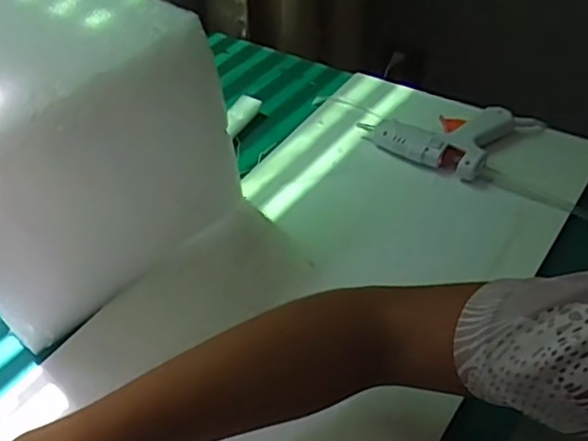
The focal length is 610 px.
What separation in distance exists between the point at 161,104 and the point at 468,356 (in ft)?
0.966

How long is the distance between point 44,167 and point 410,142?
1.246ft

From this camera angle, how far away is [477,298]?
0.341m

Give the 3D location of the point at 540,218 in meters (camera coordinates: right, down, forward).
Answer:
(0.230, 0.000, 0.600)

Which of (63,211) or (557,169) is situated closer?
(63,211)

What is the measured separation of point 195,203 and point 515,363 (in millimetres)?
319

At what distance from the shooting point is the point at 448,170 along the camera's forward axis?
0.645 metres

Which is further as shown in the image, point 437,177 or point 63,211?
point 437,177

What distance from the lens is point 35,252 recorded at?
0.445 metres

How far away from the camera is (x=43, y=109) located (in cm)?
39.9

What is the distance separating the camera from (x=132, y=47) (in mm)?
443

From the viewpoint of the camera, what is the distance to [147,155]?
0.489m

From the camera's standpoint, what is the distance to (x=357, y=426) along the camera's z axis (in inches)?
17.66

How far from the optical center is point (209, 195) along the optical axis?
1.801ft

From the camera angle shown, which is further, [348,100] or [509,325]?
[348,100]

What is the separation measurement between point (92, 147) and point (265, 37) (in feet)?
3.336

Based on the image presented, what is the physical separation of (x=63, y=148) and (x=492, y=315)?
30.5 centimetres

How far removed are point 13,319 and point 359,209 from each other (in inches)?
13.33

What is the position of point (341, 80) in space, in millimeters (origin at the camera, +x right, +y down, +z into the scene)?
(57, -173, 777)

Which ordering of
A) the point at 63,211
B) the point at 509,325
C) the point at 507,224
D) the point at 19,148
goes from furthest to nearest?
the point at 507,224
the point at 63,211
the point at 19,148
the point at 509,325

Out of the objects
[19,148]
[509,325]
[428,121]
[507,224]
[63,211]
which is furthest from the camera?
[428,121]

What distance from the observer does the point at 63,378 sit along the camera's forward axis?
0.485 m

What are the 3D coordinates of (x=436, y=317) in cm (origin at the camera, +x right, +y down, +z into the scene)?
(8.2, 5.7, 36.0)
